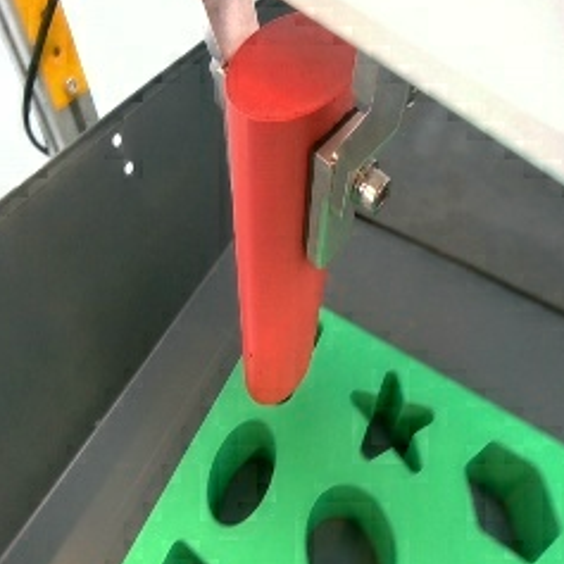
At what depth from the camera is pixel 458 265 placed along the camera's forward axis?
0.40 m

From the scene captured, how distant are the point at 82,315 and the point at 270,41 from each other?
23.7 centimetres

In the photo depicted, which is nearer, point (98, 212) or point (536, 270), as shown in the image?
point (98, 212)

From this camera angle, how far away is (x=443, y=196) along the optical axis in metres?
0.39

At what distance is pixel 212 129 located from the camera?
368mm

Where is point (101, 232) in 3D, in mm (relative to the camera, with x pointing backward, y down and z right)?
(-287, -30, -143)

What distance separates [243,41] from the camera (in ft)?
0.40

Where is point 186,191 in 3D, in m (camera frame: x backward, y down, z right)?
(-0.353, -0.065, -0.092)

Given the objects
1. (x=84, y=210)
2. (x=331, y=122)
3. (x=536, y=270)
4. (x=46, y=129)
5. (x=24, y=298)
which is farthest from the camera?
(x=536, y=270)

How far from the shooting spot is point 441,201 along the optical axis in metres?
0.39

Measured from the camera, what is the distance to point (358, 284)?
383mm

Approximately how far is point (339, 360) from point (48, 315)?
214mm

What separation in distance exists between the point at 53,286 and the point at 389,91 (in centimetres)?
25.7

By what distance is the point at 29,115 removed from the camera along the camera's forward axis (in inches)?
11.86

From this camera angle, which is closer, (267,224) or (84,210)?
(267,224)

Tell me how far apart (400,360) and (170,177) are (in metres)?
0.23

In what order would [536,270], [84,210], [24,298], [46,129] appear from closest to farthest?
[24,298] → [84,210] → [46,129] → [536,270]

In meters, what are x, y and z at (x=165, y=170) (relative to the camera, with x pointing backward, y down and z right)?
(-0.329, -0.076, -0.105)

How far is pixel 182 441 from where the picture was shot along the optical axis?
0.984 feet

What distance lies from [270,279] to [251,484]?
177 millimetres

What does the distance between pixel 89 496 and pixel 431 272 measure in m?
0.35

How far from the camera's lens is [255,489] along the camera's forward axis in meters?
0.28

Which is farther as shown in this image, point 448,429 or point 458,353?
point 458,353
